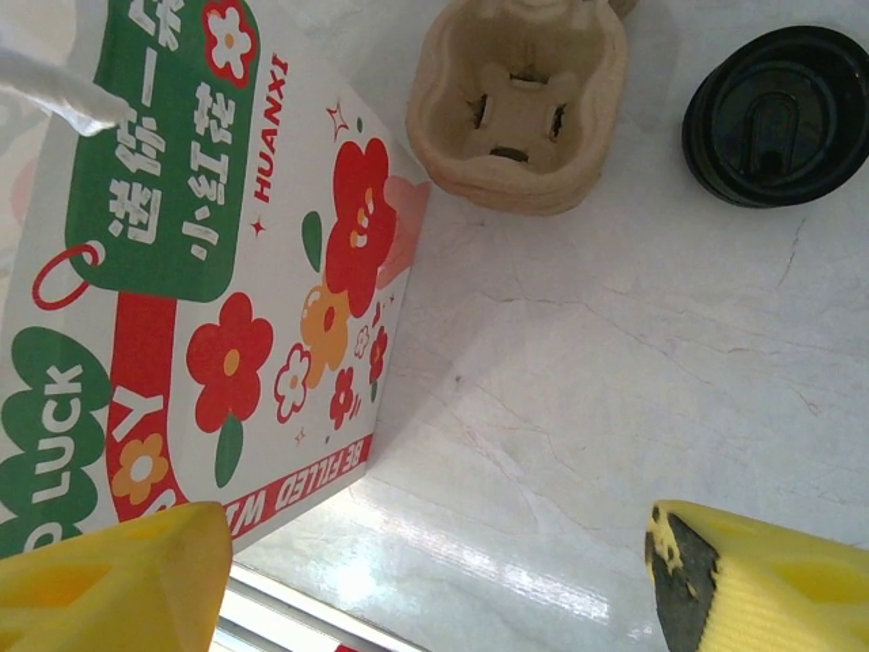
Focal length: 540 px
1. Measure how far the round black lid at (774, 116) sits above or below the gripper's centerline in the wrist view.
up 4.8 centimetres
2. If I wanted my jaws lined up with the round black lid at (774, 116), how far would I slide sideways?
right 19.1 centimetres
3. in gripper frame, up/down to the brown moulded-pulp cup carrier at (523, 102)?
up 5.3 centimetres
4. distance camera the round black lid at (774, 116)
around 29.5 centimetres
